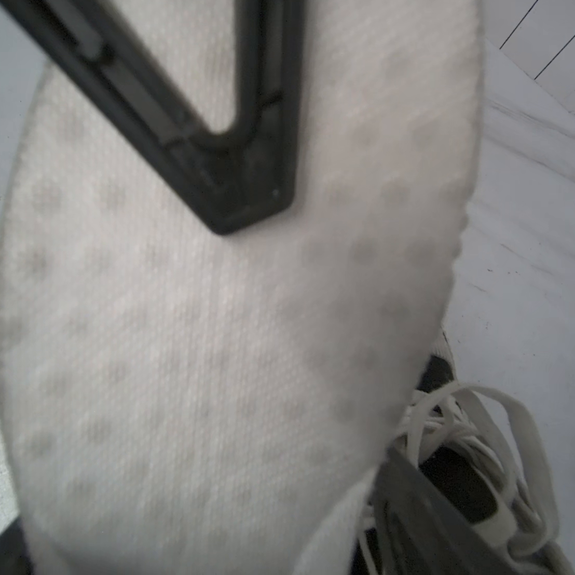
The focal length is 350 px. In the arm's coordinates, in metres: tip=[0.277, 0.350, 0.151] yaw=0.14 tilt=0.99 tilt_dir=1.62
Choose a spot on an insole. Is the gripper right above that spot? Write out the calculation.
Insole: pixel (209, 330)
Spot straight below the gripper: (206, 471)
Error right in the image ~ -0.013 m
Error up in the image ~ 0.016 m
Image right, in the arm's axes = (cos(yaw), sin(yaw)) = (cos(0.14), sin(0.14)) = (0.990, 0.140)
Image up, in the arm's axes = (-sin(yaw), cos(yaw)) = (-0.140, 0.990)
Move = error right * image right + error up * image up = -0.013 * (0.990, 0.140) + 0.016 * (-0.140, 0.990) = (-0.015, 0.014) m
Goal = tip + move = (0.277, 0.350) + (-0.015, 0.014) = (0.262, 0.364) m
Length of the move = sqrt((-0.015)**2 + 0.014**2) = 0.021 m
Lined up (within 0.02 m)? 0.021 >= 0.02, so no
